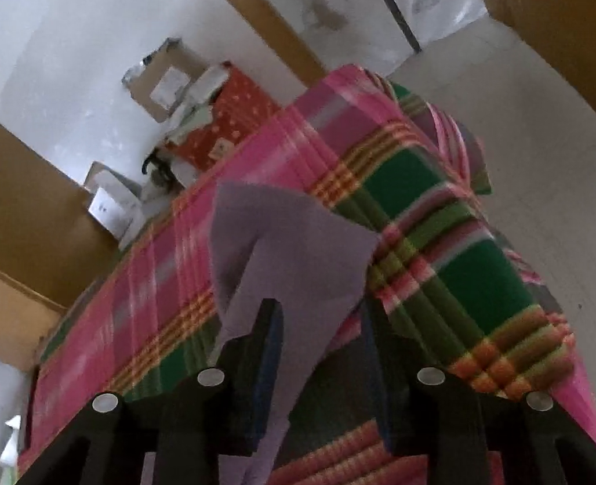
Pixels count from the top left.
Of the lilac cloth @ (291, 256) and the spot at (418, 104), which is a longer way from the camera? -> spot at (418, 104)
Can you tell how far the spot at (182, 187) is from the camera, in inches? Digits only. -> 50.0
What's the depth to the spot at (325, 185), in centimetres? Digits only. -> 20.9
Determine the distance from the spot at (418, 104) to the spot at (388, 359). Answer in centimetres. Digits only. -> 31.0
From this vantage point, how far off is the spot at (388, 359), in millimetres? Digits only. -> 84
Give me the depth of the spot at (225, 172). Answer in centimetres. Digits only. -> 29.8
